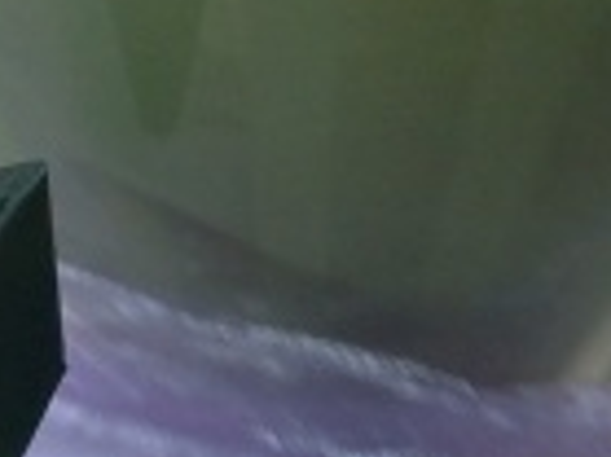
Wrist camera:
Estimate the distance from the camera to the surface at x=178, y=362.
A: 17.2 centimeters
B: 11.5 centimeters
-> A
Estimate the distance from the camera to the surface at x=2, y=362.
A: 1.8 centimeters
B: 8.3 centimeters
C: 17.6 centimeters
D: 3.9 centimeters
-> B
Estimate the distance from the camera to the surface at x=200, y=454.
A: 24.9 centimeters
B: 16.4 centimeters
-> B
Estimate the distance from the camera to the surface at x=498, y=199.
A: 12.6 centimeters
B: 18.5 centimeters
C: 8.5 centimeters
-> A
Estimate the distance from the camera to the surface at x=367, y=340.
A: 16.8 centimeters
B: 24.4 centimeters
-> A
